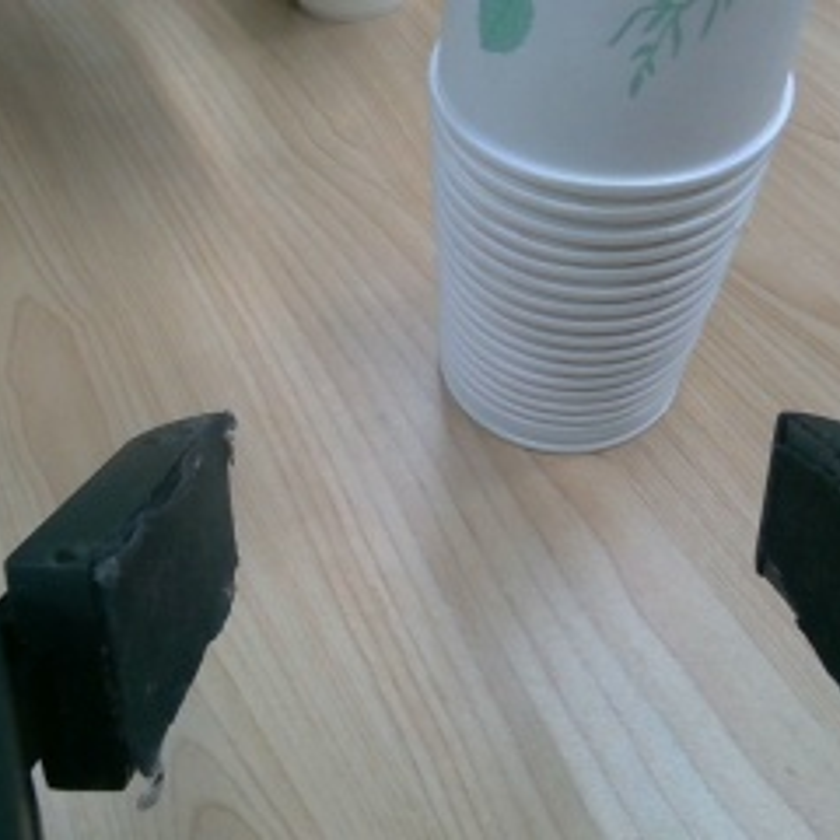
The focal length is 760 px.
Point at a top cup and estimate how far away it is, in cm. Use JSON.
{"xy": [614, 89], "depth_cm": 12.3}
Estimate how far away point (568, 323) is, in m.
0.170
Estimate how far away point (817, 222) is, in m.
0.260
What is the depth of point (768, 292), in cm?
24.4
